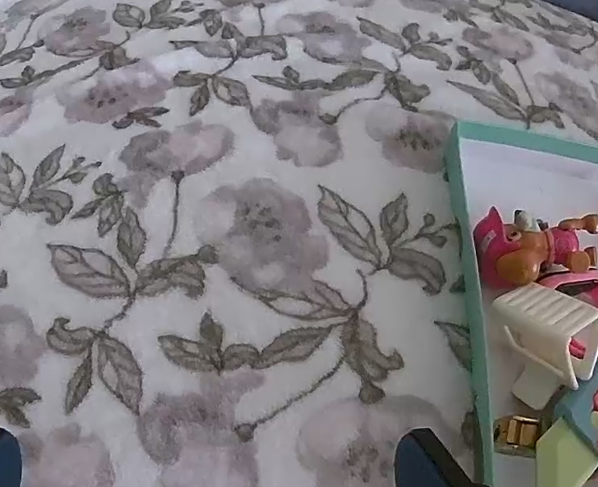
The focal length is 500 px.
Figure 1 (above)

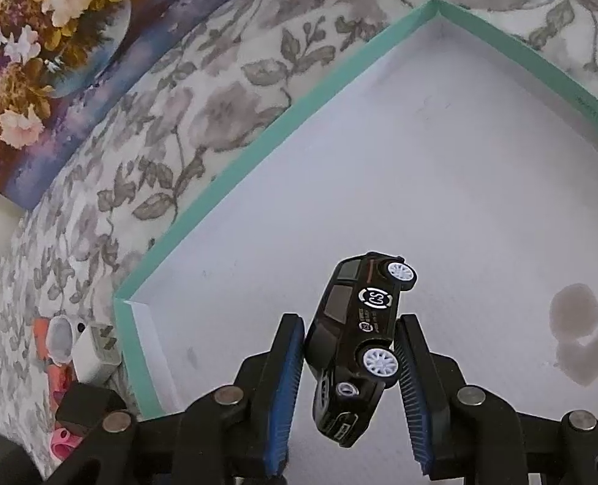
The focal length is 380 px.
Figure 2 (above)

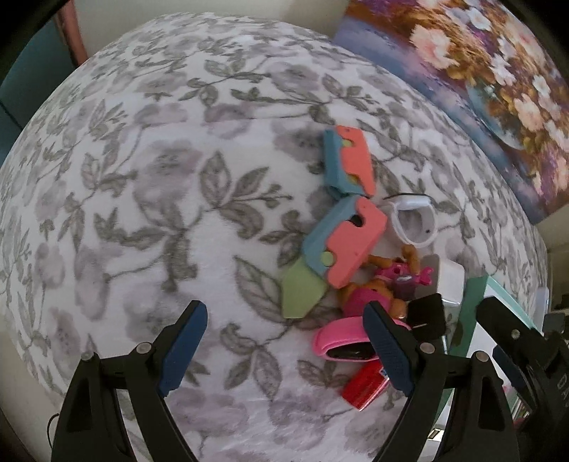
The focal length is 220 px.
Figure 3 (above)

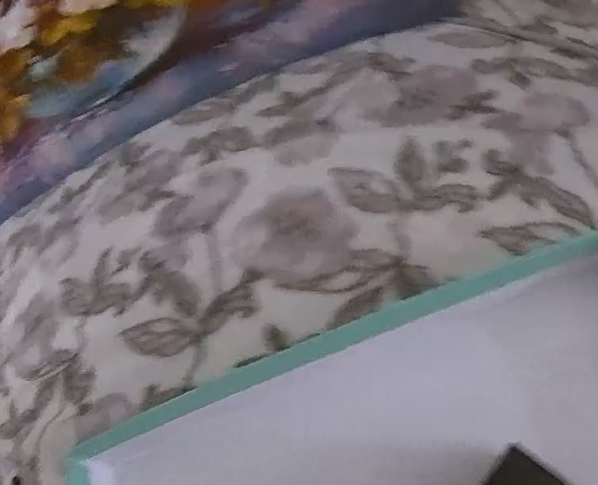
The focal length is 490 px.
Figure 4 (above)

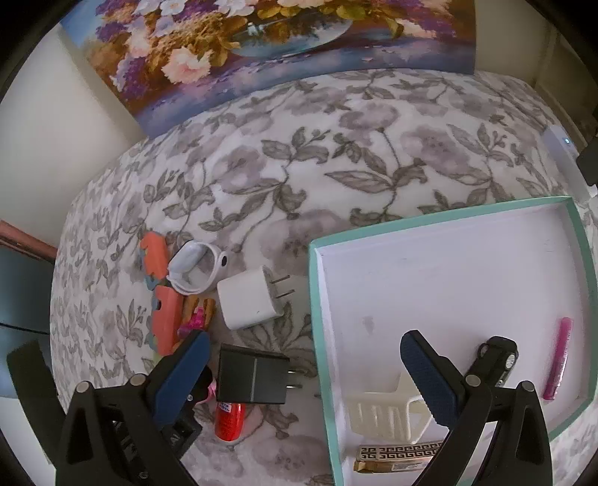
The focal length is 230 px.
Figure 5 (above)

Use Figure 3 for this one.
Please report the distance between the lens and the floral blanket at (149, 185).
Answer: 15.4 cm
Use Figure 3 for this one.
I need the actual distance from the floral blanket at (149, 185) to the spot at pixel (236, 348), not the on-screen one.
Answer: 14.6 cm
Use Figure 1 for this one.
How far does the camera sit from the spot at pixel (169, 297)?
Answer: 23.9 cm
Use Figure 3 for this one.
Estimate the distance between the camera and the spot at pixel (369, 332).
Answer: 10.0 cm
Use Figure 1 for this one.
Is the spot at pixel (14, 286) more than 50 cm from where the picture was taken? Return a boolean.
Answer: false
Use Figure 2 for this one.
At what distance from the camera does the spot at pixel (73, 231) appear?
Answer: 38.7 cm
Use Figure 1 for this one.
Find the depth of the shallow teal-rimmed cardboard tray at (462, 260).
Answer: 25.0 cm
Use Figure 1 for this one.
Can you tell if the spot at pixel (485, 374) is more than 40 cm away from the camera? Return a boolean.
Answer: false
